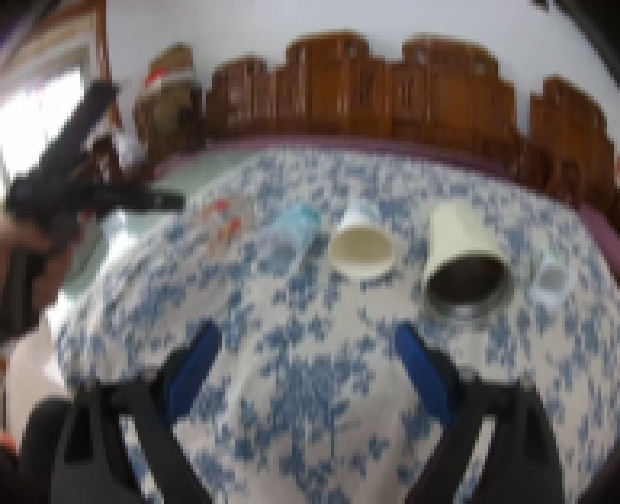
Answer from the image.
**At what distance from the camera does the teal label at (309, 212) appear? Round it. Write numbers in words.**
Twenty-nine centimetres.

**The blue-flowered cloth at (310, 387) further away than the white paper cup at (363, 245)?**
Nope.

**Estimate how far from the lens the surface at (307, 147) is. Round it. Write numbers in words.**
One hundred nine centimetres.

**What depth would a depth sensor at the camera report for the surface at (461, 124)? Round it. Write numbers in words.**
Eighty-six centimetres.

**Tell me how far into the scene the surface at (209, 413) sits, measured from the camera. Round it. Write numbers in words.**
Sixteen centimetres.

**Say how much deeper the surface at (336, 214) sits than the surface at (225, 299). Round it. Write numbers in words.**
Eleven centimetres.

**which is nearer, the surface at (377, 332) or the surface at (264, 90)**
The surface at (377, 332).

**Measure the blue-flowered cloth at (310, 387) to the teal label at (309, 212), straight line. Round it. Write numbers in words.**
Twenty centimetres.

